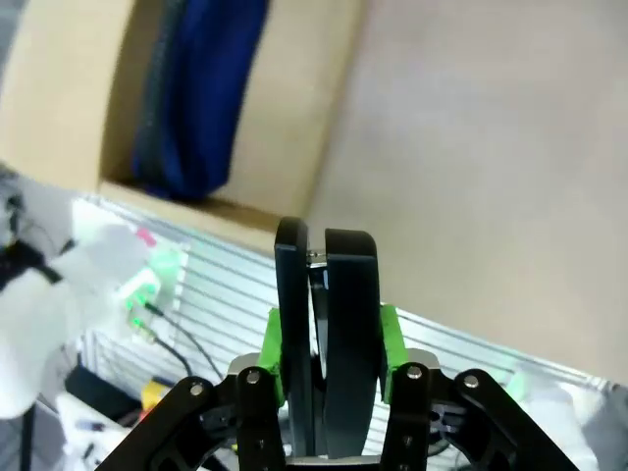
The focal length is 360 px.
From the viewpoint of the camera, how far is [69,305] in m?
0.39

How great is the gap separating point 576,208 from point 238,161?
1.144 feet

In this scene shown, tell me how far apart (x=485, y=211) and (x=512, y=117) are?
0.10 metres

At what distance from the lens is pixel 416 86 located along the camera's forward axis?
0.29 meters

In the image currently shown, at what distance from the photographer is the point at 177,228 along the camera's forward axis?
0.53 metres

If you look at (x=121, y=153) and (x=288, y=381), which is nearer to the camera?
(x=288, y=381)

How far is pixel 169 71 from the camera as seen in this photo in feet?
0.80

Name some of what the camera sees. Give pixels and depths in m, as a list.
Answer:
- black stapler [333,295]: 0.123 m

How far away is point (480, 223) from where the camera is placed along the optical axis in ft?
1.05

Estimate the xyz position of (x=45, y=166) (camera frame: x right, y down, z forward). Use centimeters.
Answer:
(-27.4, -7.9, 28.8)

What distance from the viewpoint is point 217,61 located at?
274 mm

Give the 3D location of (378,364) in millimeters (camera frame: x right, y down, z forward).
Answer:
(25, 46, 130)

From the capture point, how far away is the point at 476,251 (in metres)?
0.33

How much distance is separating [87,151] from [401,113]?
29.1 centimetres

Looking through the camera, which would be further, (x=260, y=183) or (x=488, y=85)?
(x=260, y=183)

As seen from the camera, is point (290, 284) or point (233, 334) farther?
point (233, 334)

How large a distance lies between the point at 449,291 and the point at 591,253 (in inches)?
6.70

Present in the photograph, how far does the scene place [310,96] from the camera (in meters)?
0.31
